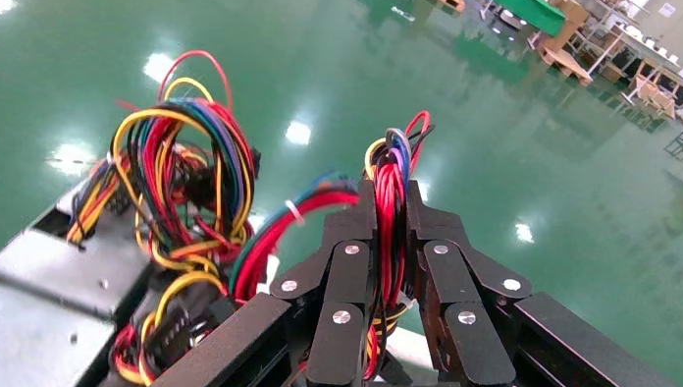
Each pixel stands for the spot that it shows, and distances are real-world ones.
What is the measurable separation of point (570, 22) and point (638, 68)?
1.195 m

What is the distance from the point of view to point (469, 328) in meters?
0.084

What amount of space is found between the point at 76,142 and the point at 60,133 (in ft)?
0.196

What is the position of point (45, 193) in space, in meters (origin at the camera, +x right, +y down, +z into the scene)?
(-0.842, -0.002, 1.250)

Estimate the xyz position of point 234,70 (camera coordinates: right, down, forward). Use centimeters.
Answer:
(-48.7, -56.2, 196.5)

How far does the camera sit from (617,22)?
15.730ft

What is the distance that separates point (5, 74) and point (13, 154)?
38.5cm

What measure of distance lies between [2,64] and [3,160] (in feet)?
1.537

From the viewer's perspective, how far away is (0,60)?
1.520 metres

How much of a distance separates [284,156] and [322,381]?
1651mm

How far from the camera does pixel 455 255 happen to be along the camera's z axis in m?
0.108

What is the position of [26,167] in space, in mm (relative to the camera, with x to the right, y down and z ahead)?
(-919, -77, 1284)

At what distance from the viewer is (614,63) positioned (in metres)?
4.768

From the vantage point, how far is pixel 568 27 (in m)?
4.286

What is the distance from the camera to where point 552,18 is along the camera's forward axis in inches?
168.75

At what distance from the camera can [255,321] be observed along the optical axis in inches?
3.55

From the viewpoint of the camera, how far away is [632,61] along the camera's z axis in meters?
4.691
